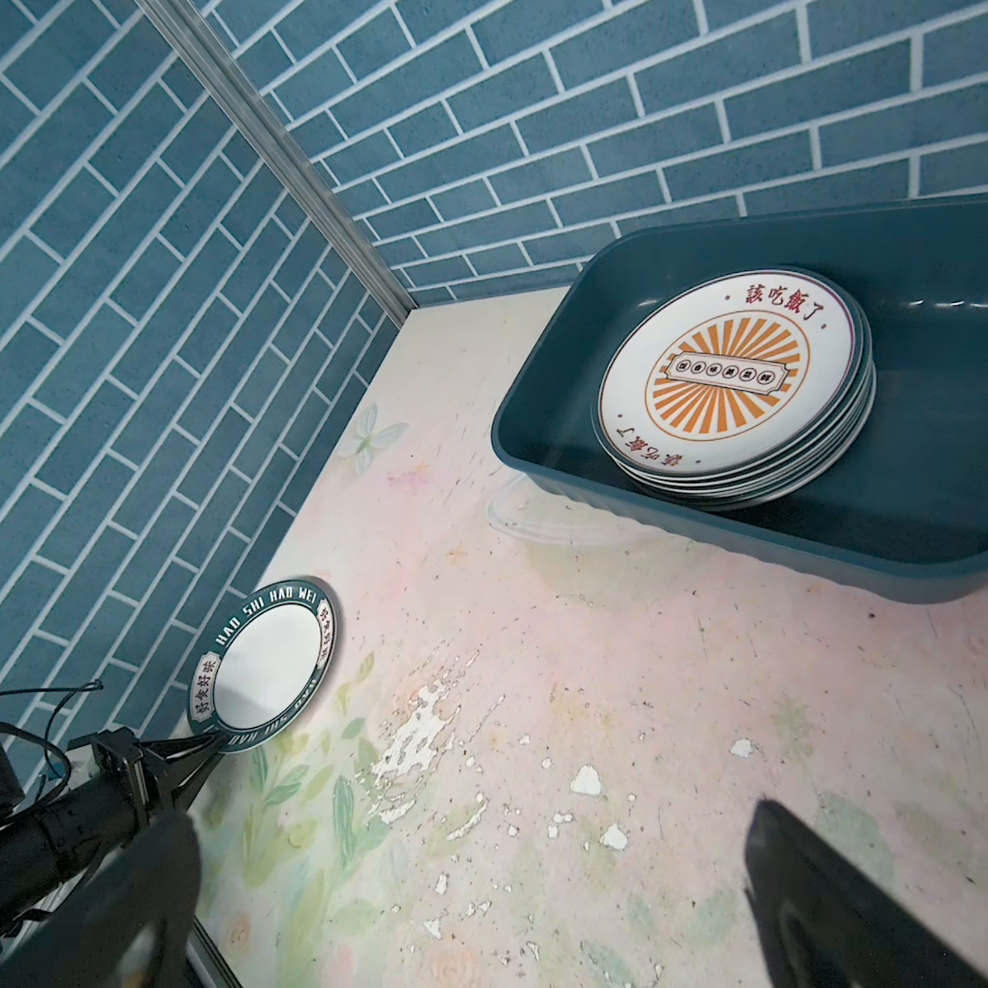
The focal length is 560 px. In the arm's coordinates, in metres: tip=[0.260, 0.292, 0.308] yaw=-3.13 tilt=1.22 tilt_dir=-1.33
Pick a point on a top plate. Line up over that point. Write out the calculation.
Top plate: pixel (738, 360)
Spot straight below the gripper: (762, 942)
Error right in the image ≈ 0.099 m (as if seen from straight overhead; perspective puts the point's pixel left of the landing spot)
Error up in the image ≈ 0.316 m
Image right, in the arm's axes = (cos(yaw), sin(yaw)) = (cos(-3.13), sin(-3.13)) = (-1.000, -0.012)
Image up, in the arm's axes = (-sin(yaw), cos(yaw)) = (0.012, -1.000)
Move = error right · image right + error up · image up = 0.099 · (-1.000, -0.012) + 0.316 · (0.012, -1.000) = (-0.095, -0.317) m
Goal = tip + move = (0.260, 0.292) + (-0.095, -0.317) = (0.165, -0.025) m
Distance to move = √((-0.095)² + (-0.317)²) = 0.331 m
Lined up to begin with (within 0.02 m)? 0.331 ≥ 0.02, so no
